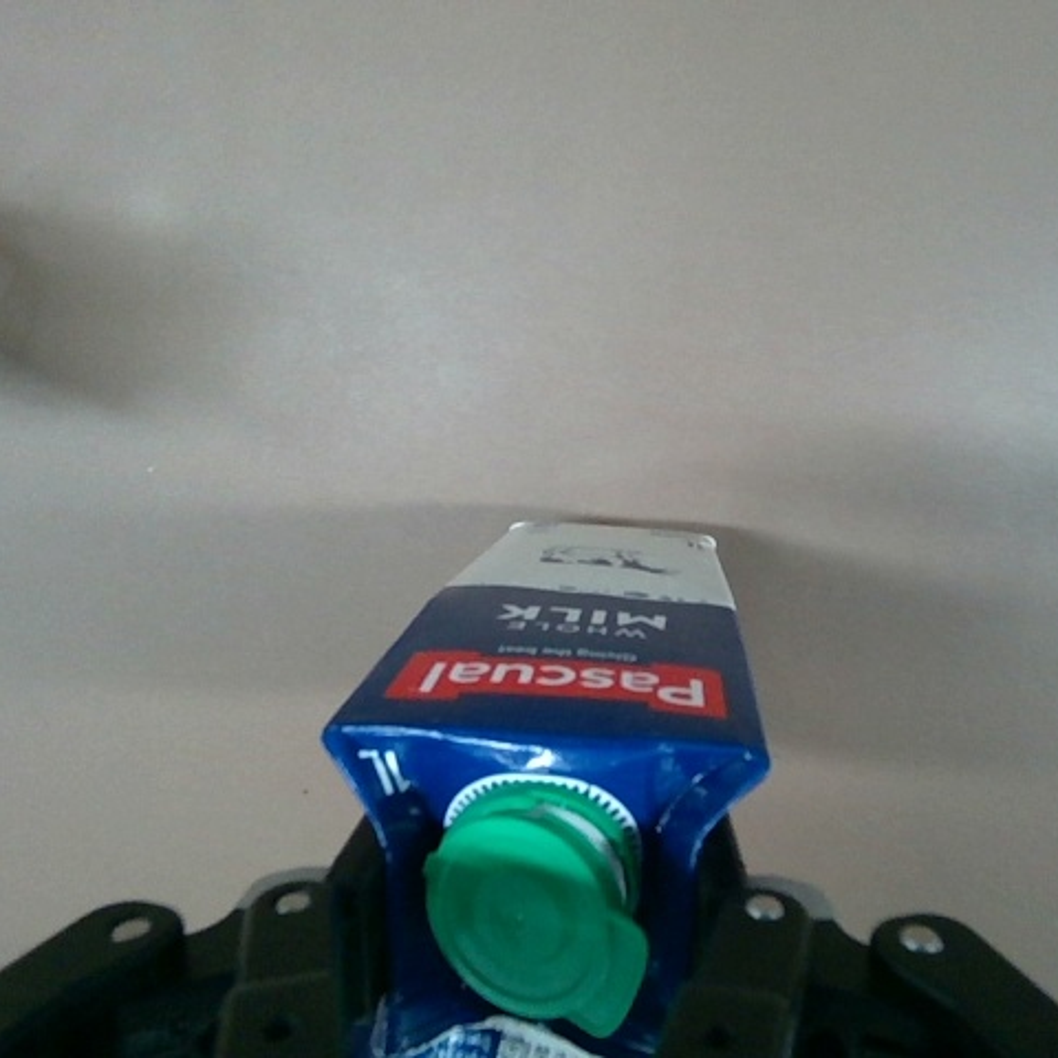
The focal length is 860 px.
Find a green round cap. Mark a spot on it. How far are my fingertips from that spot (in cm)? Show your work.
Where the fingertips would meet: at (550, 861), depth ≈ 16.4 cm
Green round cap: at (532, 871), depth ≈ 12.4 cm
Forward = object depth − fingertip depth = 12.4 − 16.4 = -4.0 cm
Right of the fingertips ≈ 0.0 cm
Down from the fingertips ≈ -1.4 cm
Total distance = √(forward² + right² + down²) = √((-4.0)² + 0.0² + (-1.4)²) = 4.2 cm
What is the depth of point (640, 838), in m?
0.131
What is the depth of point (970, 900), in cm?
39.2
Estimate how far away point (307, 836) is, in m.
0.400
